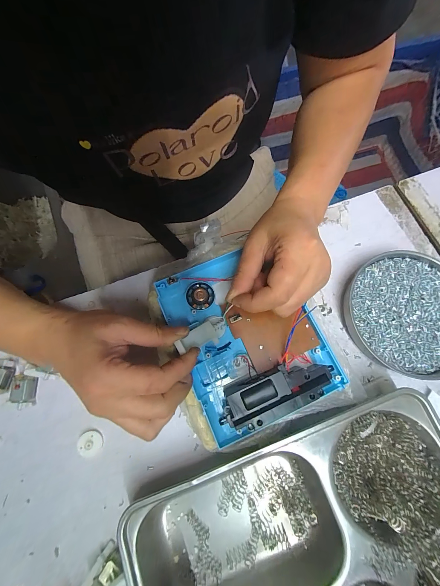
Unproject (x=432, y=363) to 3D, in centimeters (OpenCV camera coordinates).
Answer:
(22.5, 7.4, 25.1)

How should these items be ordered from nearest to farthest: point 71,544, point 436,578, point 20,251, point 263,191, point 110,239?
1. point 436,578
2. point 71,544
3. point 110,239
4. point 263,191
5. point 20,251

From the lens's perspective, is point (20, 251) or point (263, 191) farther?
point (20, 251)

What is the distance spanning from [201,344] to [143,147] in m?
0.169

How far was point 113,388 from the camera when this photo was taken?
16.5 centimetres

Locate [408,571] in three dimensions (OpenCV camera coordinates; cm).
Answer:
(14.5, 21.4, 18.2)

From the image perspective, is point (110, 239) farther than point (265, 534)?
Yes

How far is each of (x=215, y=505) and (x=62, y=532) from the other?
143 millimetres

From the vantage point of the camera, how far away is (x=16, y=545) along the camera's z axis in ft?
0.710

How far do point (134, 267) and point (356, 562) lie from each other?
383 mm

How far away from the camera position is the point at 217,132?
7.89 inches

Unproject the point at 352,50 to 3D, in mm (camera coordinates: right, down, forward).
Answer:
(132, -241, 236)

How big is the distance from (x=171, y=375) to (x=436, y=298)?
0.304 meters

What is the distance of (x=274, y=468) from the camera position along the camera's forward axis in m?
0.229

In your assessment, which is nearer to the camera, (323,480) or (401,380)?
(323,480)

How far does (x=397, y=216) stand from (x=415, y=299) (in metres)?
0.115

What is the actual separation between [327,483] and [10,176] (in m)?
1.227

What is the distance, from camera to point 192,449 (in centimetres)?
23.9

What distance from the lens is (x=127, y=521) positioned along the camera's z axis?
19.0 cm

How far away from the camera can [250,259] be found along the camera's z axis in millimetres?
205

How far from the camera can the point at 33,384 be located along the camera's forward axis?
0.810 feet

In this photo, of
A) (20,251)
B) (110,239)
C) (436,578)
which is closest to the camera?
(436,578)

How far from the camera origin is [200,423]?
212 mm
